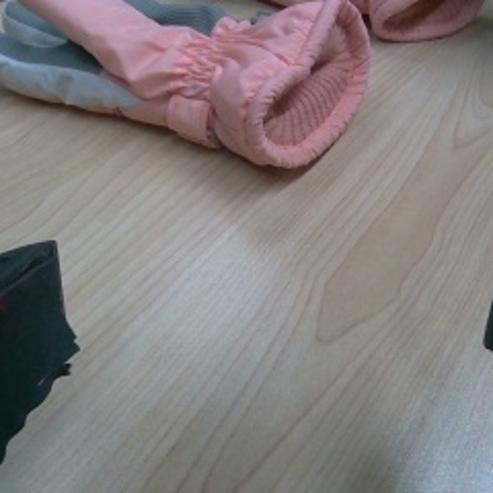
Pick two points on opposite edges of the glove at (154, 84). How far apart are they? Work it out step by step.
Real size ≈ 19.2 cm
Edges: (1, 84), (366, 84)
Apparent size = 366 − 1 = 365 px
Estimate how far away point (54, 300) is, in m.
0.084
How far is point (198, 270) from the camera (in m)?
0.163
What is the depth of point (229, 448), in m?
0.120
